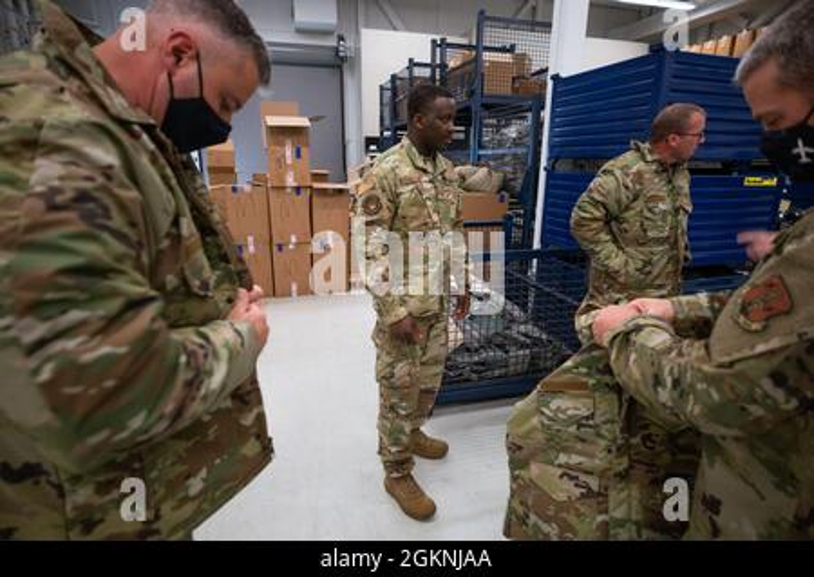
Input: Which sits further from the lens, the black face mask seen at (x=194, y=122) or the airman in camouflage uniform seen at (x=424, y=355)?
Output: The airman in camouflage uniform.
Input: Width of the coyote brown combat boot seen at (x=411, y=498) please.
Output: 0.10 m.
Input: distance camera the coyote brown combat boot seen at (x=411, y=498)
Output: 1.90 m.
Input: Longest visible extent of the airman in camouflage uniform seen at (x=424, y=355)?
Output: 1.56 m.
